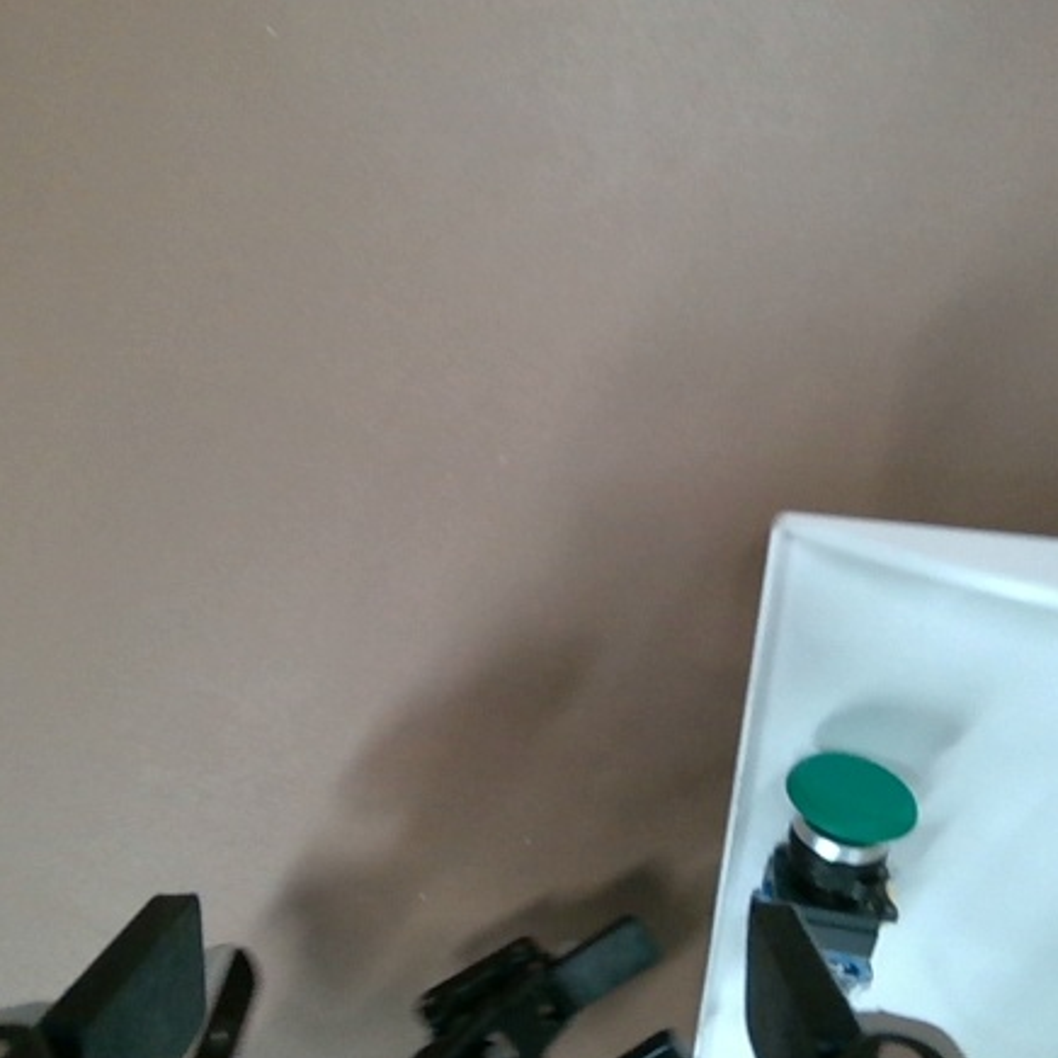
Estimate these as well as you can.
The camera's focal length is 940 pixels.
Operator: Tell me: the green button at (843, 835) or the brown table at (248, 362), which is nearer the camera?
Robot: Pretty sure it's the green button.
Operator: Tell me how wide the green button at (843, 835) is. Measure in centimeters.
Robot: Probably around 3.7 centimeters.
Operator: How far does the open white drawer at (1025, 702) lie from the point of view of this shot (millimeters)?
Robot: The camera is 267 millimeters from the open white drawer at (1025, 702).
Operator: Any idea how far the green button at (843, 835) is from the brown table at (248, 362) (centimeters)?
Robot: Just about 27.4 centimeters.
